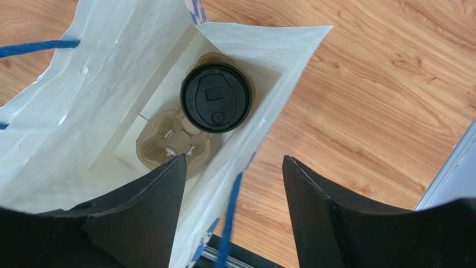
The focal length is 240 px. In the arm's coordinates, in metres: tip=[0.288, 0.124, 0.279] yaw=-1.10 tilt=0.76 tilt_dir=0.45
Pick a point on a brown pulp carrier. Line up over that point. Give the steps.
Brown pulp carrier: at (167, 146)
Going straight down, the gripper lands at: (232, 123)
Offset right in the picture ≈ -0.106 m
Offset up in the picture ≈ -0.035 m
Picture right, in the arm's axes = (cos(yaw), sin(yaw)) = (cos(-1.10), sin(-1.10)) = (0.454, -0.891)
Picture up, in the arm's axes = (-sin(yaw), cos(yaw)) = (0.891, 0.454)
Move = offset right × picture right + offset up × picture up = -0.106 × (0.454, -0.891) + (-0.035) × (0.891, 0.454) = (-0.079, 0.079) m
New position = tip + move = (0.288, 0.124) + (-0.079, 0.079) = (0.209, 0.203) m
Length of the move = √((-0.079)² + 0.079²) = 0.112 m
Lined up to begin with (within 0.02 m)? 0.112 ≥ 0.02, so no
